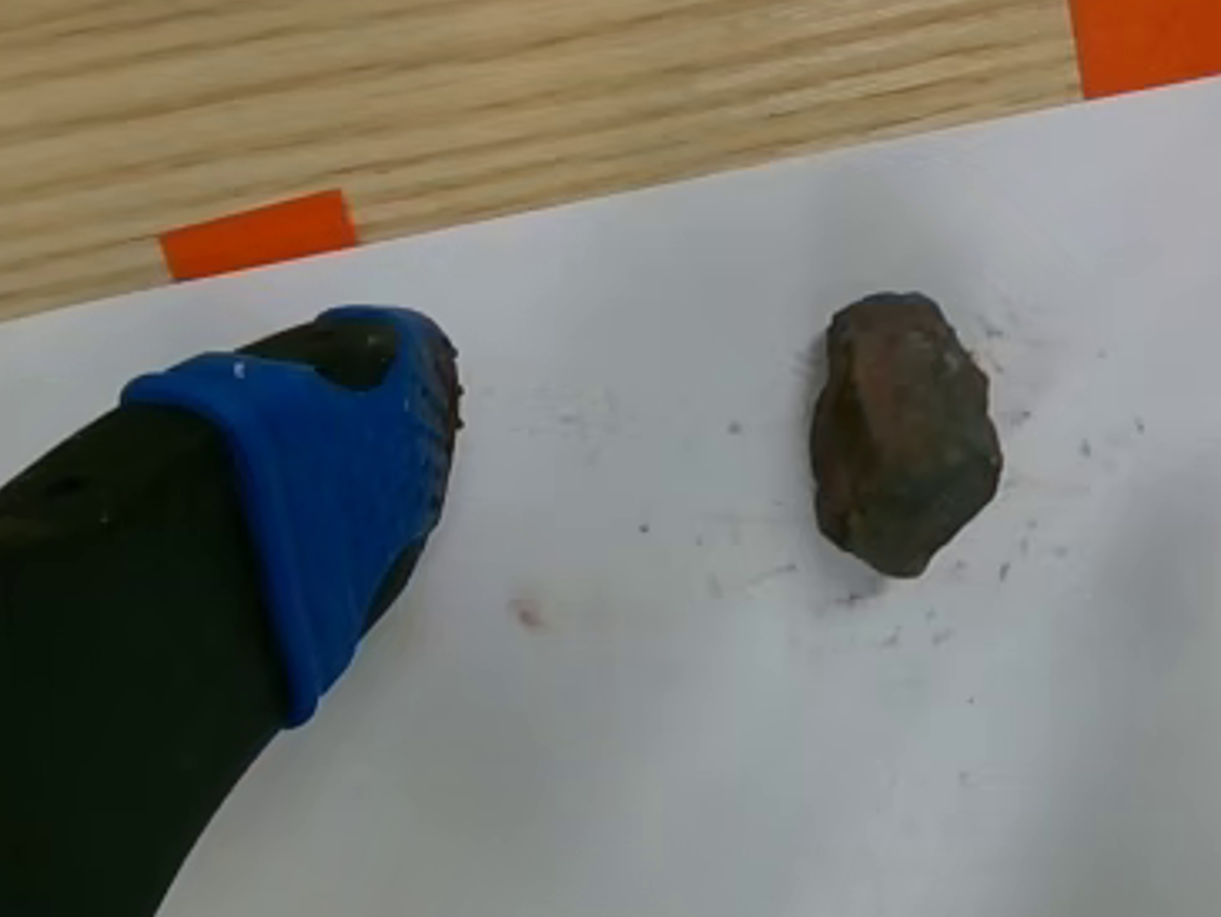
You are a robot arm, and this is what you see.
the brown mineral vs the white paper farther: The white paper
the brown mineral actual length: 3 centimeters
